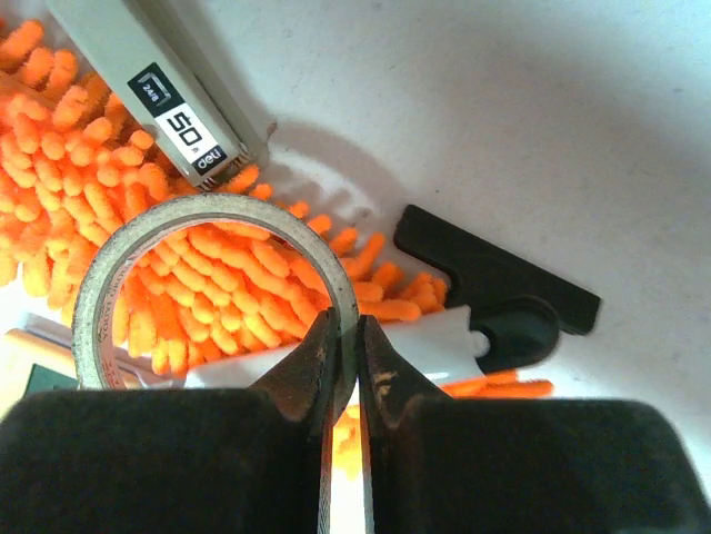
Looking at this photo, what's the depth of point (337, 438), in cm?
17.9 cm.
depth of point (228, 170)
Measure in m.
0.175 m.
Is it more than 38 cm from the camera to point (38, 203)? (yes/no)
No.
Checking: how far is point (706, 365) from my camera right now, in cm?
20.8 cm.
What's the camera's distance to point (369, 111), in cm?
19.4 cm.
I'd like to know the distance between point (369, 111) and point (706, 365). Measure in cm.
19.9 cm.
